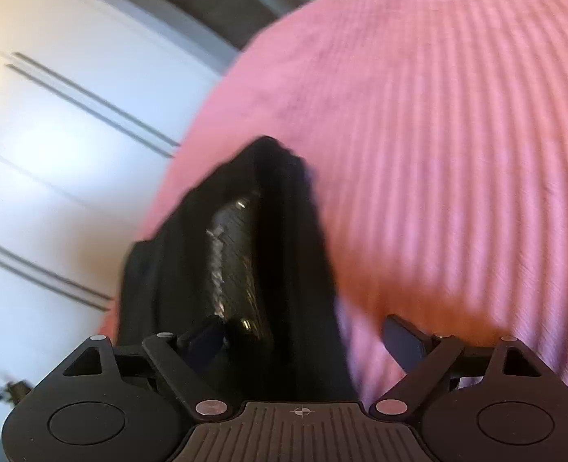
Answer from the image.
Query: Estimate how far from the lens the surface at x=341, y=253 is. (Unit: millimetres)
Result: About 167 mm.
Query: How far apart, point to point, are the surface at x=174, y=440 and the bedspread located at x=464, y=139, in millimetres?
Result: About 170 mm.
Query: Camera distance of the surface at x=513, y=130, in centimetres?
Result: About 11 cm.
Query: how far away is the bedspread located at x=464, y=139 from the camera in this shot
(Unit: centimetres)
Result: About 13 cm.
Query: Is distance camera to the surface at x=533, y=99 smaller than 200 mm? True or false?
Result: True.
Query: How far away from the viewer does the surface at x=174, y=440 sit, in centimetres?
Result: About 4 cm.
